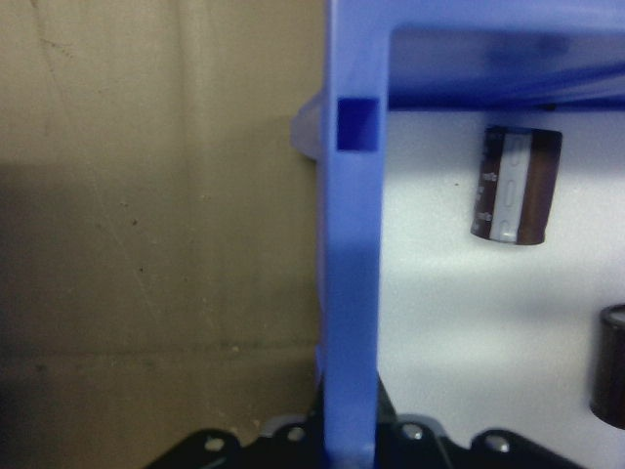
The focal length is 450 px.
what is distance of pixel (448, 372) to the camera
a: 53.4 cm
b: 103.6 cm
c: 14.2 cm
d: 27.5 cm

d

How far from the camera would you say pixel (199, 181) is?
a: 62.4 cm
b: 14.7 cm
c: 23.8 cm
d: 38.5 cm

c

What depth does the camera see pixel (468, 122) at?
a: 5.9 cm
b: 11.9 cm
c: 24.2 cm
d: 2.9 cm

c

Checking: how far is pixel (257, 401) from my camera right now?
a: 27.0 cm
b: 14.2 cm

a

